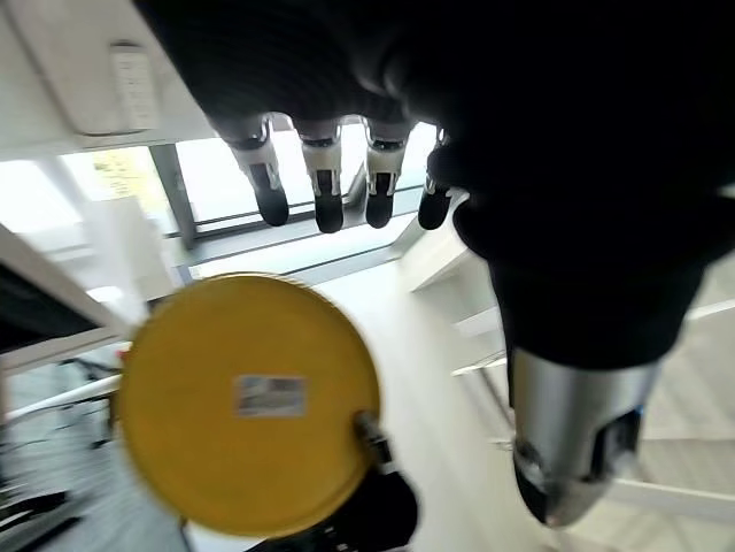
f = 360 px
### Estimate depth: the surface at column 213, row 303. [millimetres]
283 millimetres

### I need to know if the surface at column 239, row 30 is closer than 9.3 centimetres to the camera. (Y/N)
Y

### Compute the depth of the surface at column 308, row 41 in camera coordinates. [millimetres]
64 millimetres

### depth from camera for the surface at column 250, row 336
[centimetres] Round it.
29 centimetres

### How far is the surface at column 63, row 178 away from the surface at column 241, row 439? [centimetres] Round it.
74 centimetres

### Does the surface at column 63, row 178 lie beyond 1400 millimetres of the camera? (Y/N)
N

